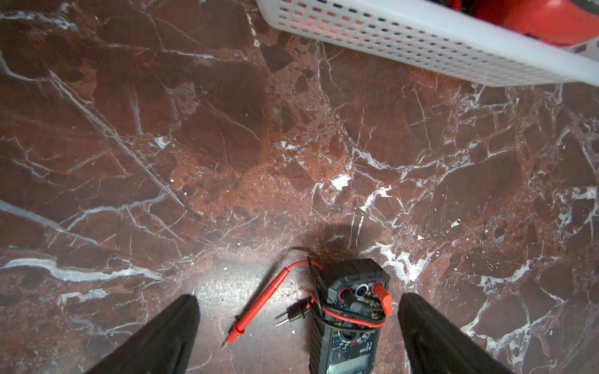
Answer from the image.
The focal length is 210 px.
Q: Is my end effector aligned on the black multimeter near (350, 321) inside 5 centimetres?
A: no
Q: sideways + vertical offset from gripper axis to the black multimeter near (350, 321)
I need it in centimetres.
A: right 4.3, down 8.1
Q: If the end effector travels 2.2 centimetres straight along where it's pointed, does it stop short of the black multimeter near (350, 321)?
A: yes
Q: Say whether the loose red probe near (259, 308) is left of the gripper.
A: yes
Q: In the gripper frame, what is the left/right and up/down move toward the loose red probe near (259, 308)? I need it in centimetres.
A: left 3.7, down 10.0
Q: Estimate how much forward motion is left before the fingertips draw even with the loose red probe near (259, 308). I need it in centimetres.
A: 6.7
